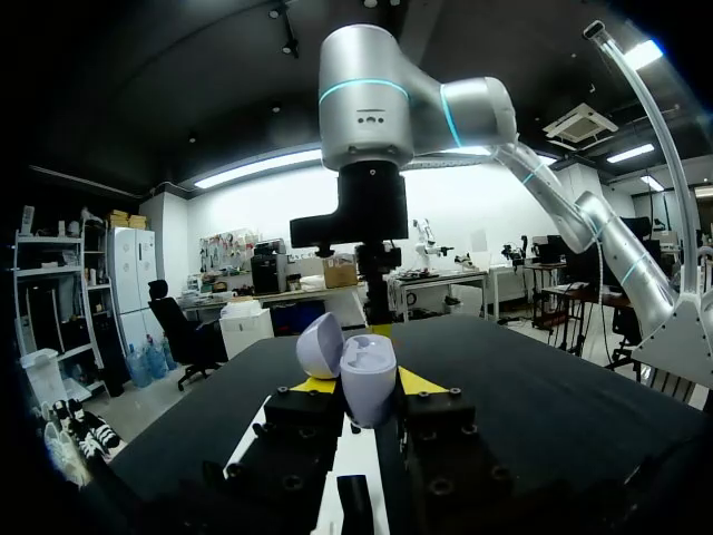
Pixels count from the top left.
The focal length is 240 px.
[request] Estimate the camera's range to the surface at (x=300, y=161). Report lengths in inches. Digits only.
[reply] 108.7
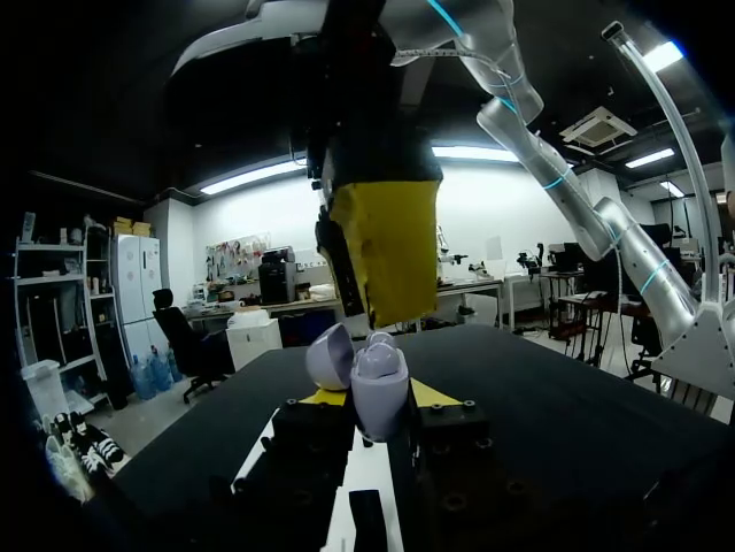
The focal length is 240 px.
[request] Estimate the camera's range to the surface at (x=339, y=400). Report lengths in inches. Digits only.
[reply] 3.3
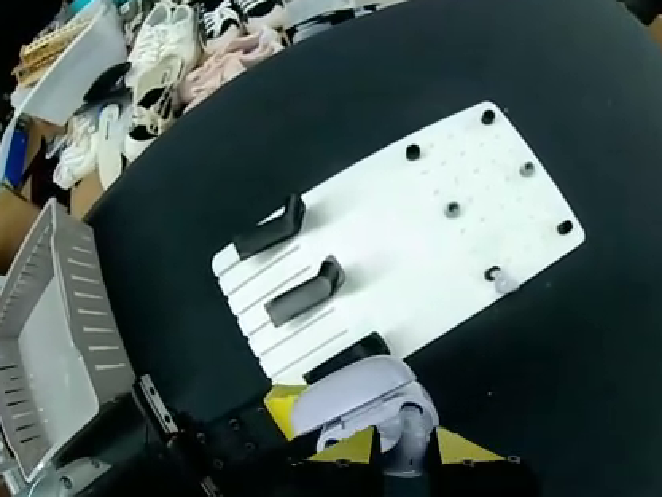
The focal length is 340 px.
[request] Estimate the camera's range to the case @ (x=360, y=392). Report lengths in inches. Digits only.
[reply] 4.1
